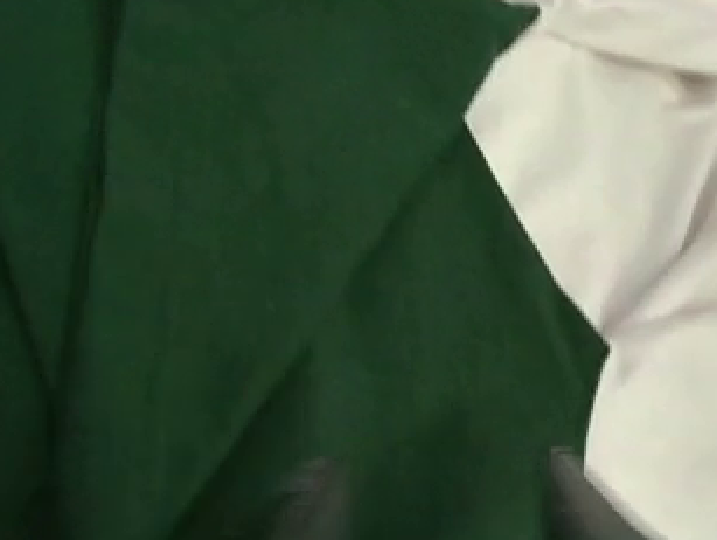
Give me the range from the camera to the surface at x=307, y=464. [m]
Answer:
0.243 meters
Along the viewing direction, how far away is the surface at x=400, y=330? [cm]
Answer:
28.0 centimeters
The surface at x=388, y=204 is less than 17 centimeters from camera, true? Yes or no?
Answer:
no
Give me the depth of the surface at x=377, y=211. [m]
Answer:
0.292 meters
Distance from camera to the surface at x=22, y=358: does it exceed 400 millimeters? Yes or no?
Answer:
no
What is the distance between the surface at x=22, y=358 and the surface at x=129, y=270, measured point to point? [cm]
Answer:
3.5 centimeters
